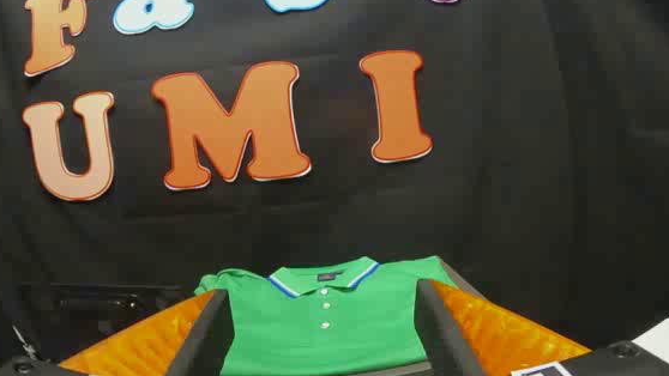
Estimate the distance from the camera to the green polo shirt located at 323,321.
=> 0.455m.
What's the range from the camera to the surface at 240,363?
=> 0.363m.
Find out if the surface at 293,150 is farther than 0.4m from the camera
Answer yes or no.
=> Yes.
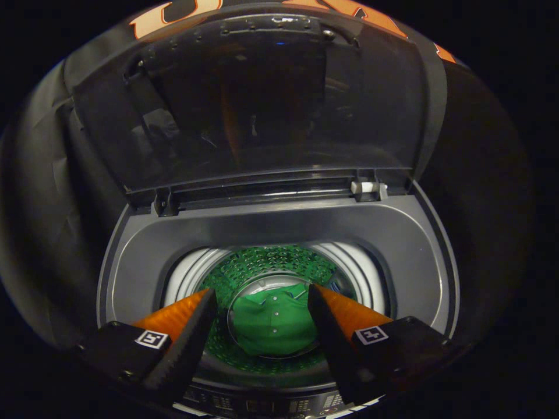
Estimate the distance from the camera to the surface at 245,180.
=> 0.195m.
What's the range from the camera to the lid hinges located at 367,187?
=> 0.176m.
Find out if the surface at 323,254 is farther than 0.12m from the camera
Answer yes or no.
=> Yes.
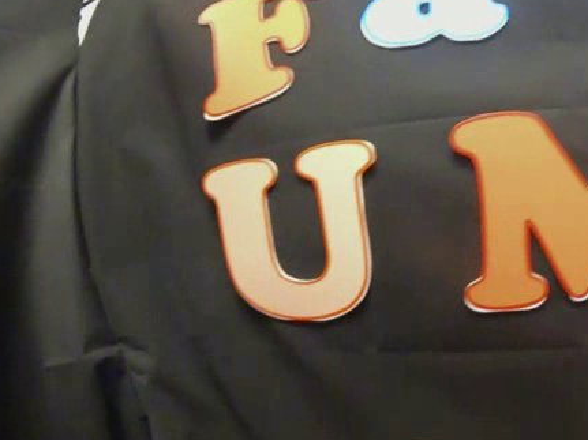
Estimate the distance from the camera to the surface at 583,428.
=> 0.528m.
What's the range from the camera to the surface at 217,206?
=> 0.811m.
Find out if the surface at 575,348 is farther than 0.3m from the camera
Answer yes or no.
=> Yes.
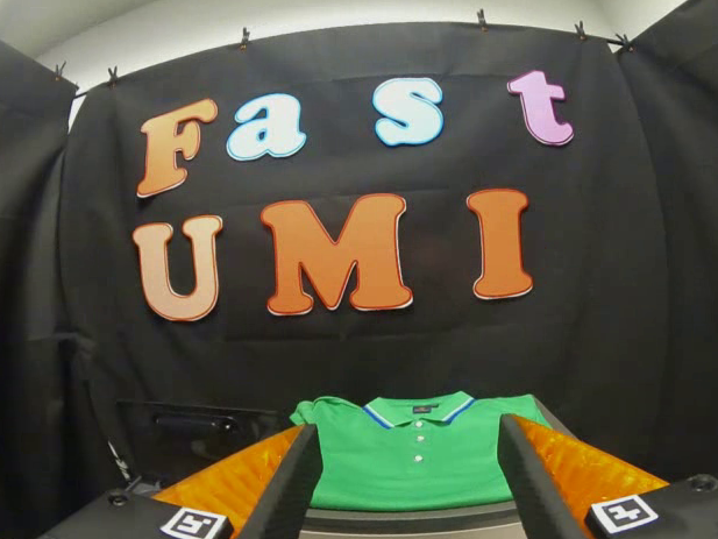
Estimate the distance from the camera to the green polo shirt located at 413,462.
=> 0.382m.
What's the range from the camera to the surface at 229,366?
=> 1.000m.
Find out if the surface at 546,190 is farther than 2m from the camera
Answer yes or no.
=> No.
